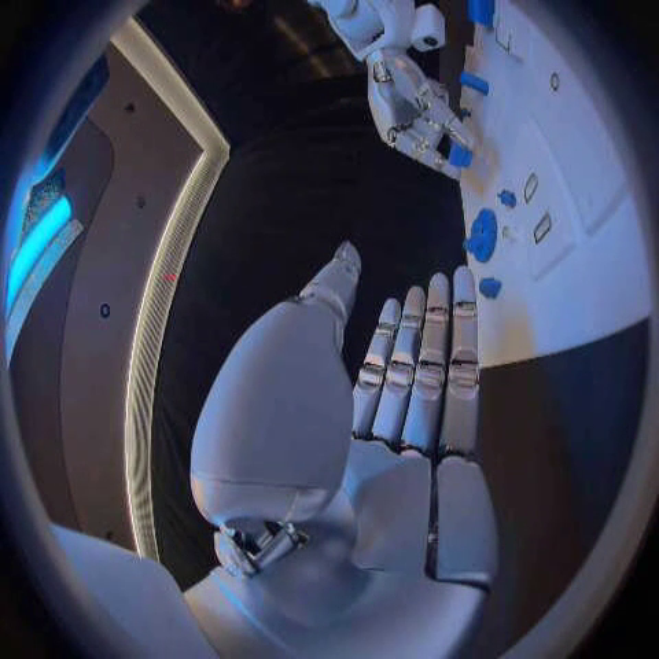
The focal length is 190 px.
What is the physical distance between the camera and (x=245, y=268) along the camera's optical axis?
900 millimetres

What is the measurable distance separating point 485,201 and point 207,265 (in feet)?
4.34

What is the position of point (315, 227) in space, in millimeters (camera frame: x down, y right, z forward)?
(-399, -101, 852)

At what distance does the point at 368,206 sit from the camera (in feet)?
2.65

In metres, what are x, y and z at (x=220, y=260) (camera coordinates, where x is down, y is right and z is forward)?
(-0.338, -0.702, 0.973)

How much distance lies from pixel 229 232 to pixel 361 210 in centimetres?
82.1

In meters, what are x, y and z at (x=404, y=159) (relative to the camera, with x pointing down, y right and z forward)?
(-0.752, 0.379, 0.826)

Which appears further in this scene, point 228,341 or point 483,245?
point 228,341

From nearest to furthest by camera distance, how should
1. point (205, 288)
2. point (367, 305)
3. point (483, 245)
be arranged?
point (483, 245) < point (367, 305) < point (205, 288)

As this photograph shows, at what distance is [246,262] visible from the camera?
0.91 m

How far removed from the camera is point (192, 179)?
113.6 cm

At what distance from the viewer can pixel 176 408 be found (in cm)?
83.2

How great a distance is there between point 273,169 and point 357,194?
0.67m

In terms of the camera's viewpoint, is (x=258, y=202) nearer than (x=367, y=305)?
No

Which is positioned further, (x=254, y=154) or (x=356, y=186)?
(x=254, y=154)

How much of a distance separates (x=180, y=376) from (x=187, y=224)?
98.2 cm

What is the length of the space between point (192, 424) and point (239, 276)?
0.70 metres

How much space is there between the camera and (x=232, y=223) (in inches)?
40.41

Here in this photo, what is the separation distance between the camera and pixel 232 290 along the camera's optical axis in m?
0.89

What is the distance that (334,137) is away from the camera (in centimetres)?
100.2

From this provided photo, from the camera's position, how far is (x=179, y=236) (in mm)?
1084

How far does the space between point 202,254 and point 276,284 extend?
720 mm

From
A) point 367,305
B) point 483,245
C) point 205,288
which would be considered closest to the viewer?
point 483,245
